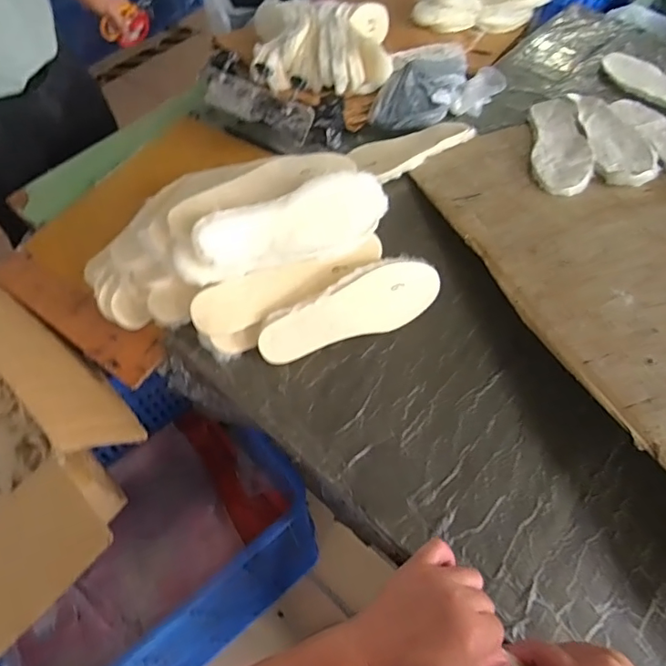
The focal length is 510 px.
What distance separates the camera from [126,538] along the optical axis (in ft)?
3.348

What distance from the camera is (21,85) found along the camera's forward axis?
88.0 centimetres

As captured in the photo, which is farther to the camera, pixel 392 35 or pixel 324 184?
pixel 392 35

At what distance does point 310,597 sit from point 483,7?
1.397m

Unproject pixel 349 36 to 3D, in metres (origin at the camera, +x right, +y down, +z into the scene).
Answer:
(0.028, -0.535, 0.897)

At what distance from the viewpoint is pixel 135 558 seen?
3.315 feet

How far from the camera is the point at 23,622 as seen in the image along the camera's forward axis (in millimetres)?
460

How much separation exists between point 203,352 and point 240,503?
1.518 feet

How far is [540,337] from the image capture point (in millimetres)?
670

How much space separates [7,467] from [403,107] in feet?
2.936

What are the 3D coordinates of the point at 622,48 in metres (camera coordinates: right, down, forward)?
(0.611, -0.604, 1.075)

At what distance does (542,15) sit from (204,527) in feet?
4.421

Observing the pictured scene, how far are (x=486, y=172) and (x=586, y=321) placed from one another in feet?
1.083

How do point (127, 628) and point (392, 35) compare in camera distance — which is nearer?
point (127, 628)

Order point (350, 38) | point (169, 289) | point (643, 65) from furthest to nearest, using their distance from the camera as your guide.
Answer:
point (643, 65), point (350, 38), point (169, 289)

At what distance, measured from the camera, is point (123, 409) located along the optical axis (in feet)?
2.344

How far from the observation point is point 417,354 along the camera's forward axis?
2.370 feet

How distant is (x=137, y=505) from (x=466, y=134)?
964 millimetres

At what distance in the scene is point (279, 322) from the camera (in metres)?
0.671

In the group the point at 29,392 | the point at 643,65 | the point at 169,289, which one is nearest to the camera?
the point at 29,392

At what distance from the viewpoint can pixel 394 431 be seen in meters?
0.659

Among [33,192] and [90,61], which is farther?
[90,61]

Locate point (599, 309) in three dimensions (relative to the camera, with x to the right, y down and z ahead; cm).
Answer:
(35.0, -3.3, 68.3)
